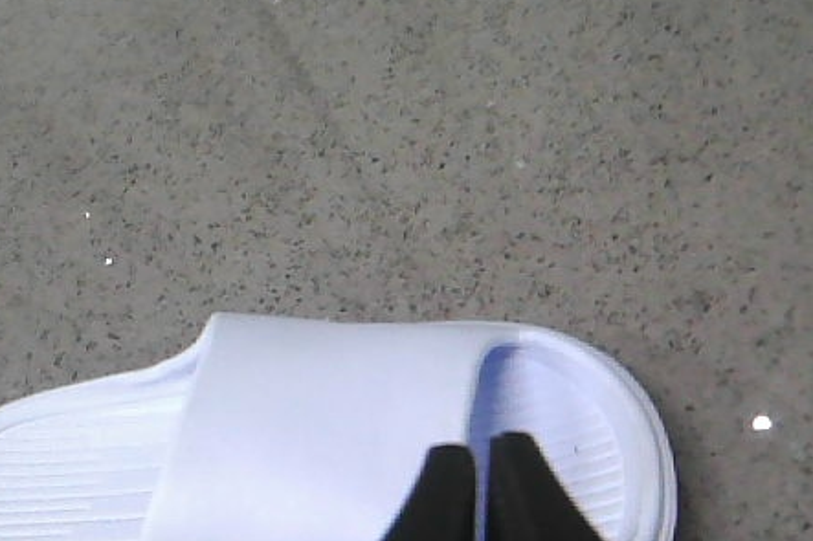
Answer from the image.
Query: Find the gripper-frame vertical offset from the pointing axis to the slipper seen at (178, 508). Answer in inches.
Result: Shift 2.4 inches down to line up.
Query: left or right for the slipper seen at (178, 508)
Result: Left, I think.
Query: Along the line the hand is pointing, how far ahead of the fingertips does the slipper seen at (178, 508) lie in inches?
Result: Still 3.3 inches.
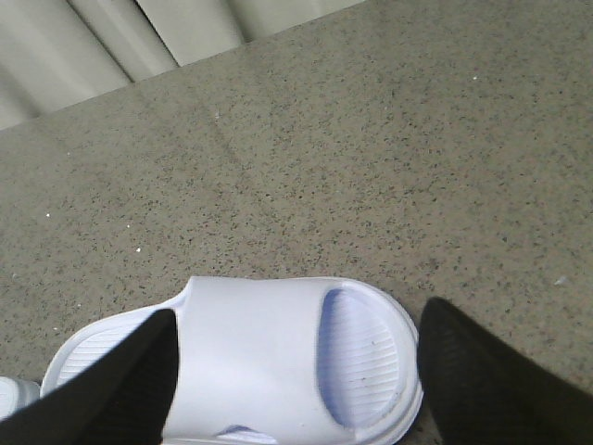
Query: Find the gripper-frame vertical offset from the pointing axis to the slipper seen at (297, 361). Answer in inches.
Result: Shift 2.8 inches down to line up.
Query: Along the line the hand is pointing, how far ahead of the fingertips does the slipper seen at (297, 361) lie in inches?
Result: Still 3.2 inches.
